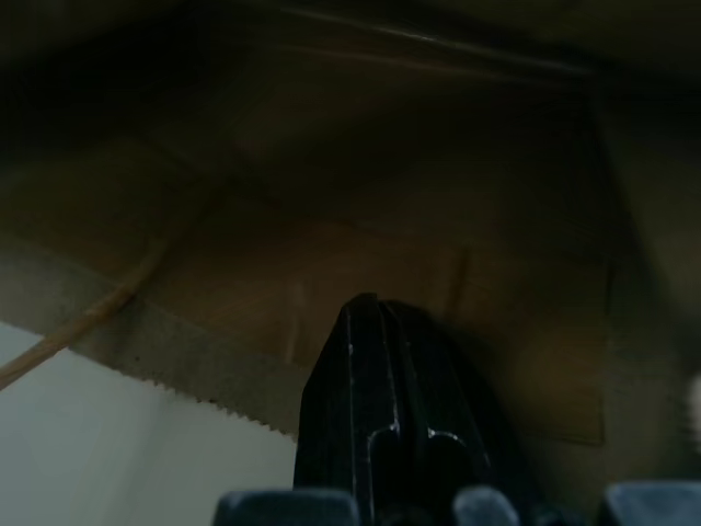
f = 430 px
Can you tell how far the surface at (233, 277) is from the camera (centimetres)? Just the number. 11.9
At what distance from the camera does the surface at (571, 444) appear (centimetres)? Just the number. 8.0
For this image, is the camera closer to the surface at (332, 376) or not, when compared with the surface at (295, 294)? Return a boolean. True
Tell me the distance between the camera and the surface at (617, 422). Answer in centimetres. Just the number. 8.6
